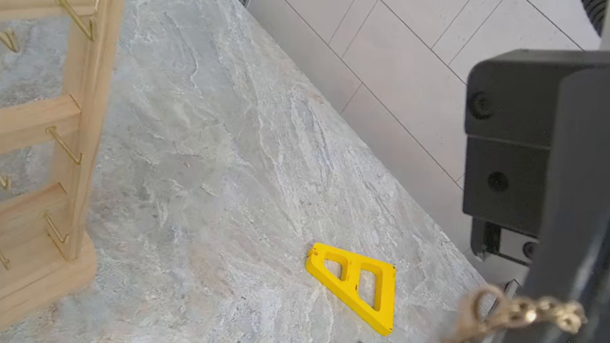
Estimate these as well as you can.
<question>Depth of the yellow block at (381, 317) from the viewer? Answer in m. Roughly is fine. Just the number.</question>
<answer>0.51</answer>
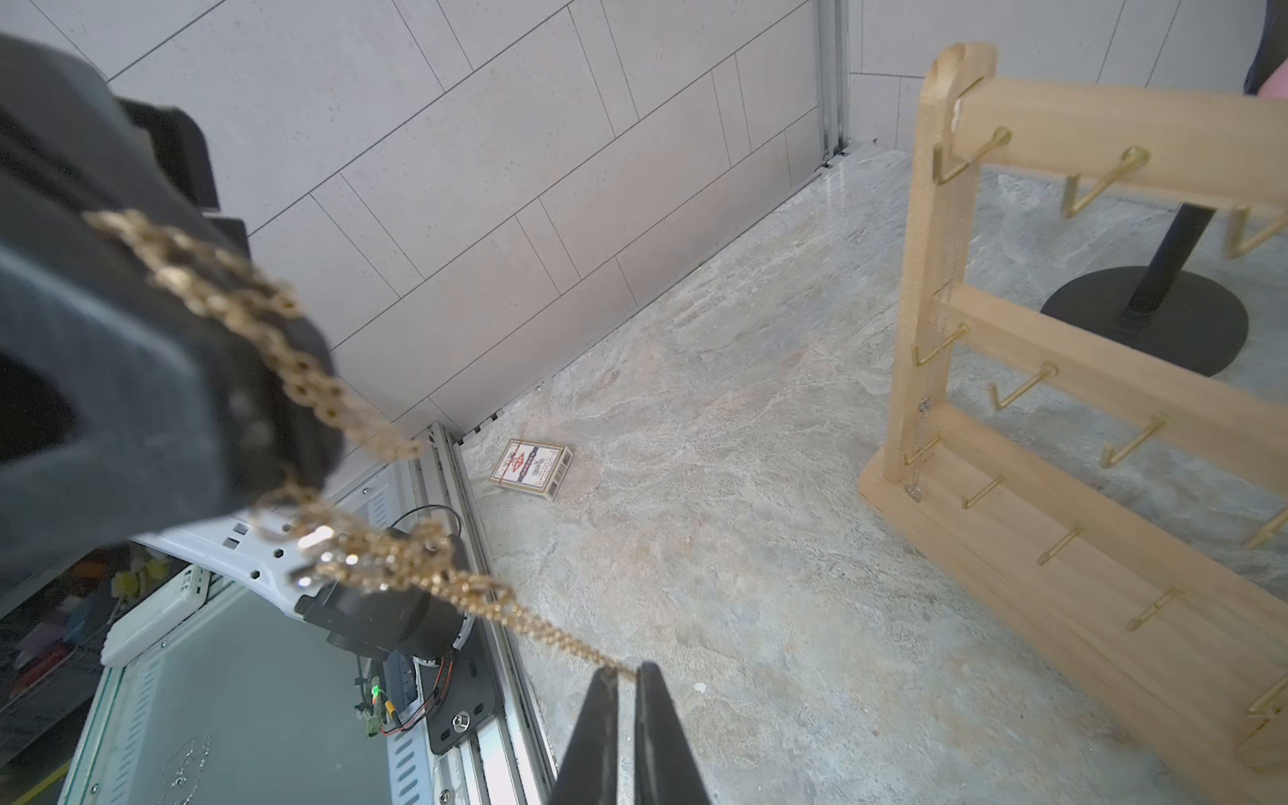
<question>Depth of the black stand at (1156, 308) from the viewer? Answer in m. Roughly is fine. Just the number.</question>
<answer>0.35</answer>
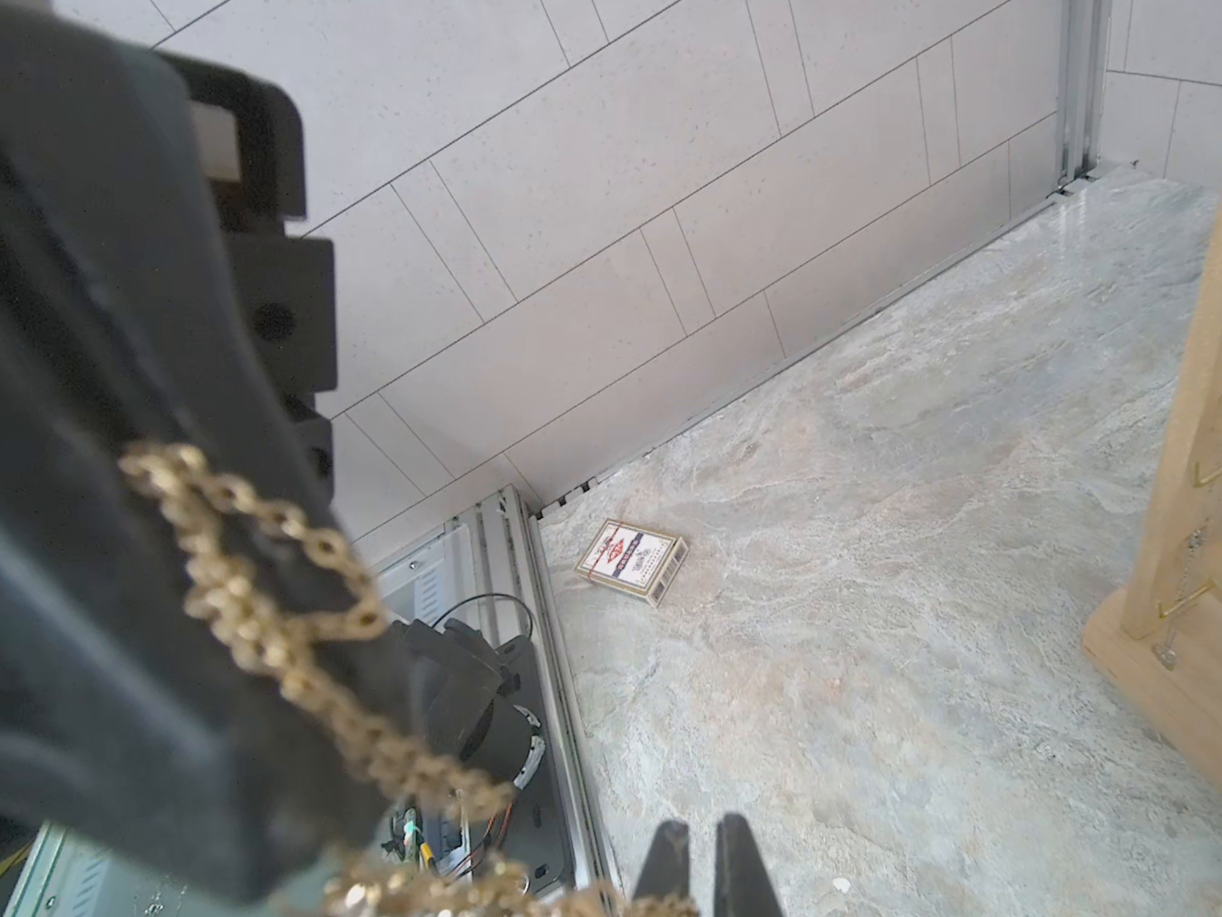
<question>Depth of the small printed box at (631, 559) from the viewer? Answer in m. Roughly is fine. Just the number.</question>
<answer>0.55</answer>
